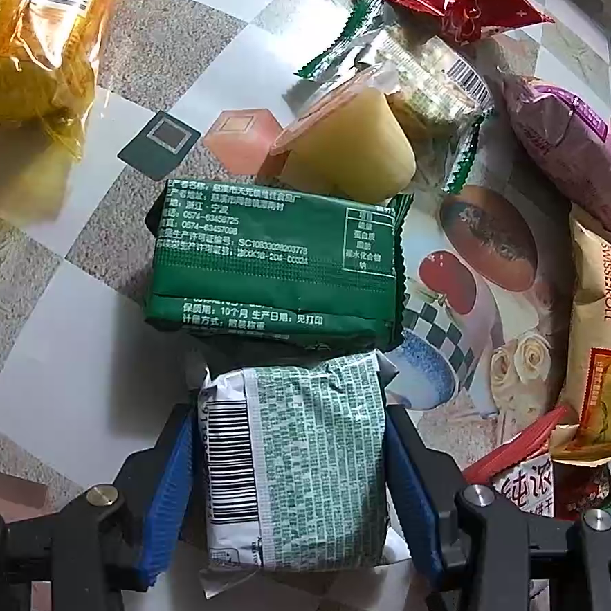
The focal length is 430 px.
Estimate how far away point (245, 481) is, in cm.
10.1
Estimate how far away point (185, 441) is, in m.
0.102
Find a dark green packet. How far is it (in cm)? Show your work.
Pixel: (266, 263)
Endpoints: (154, 257), (404, 274)
Size in the image = √((404 - 154)² + (274 - 257)²) = 251 px
Real size ≈ 7.0 cm
Depth = focal length × real size / size in the image = 430 × 7.0 / 251 = 12.0 cm
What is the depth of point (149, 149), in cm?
13.5
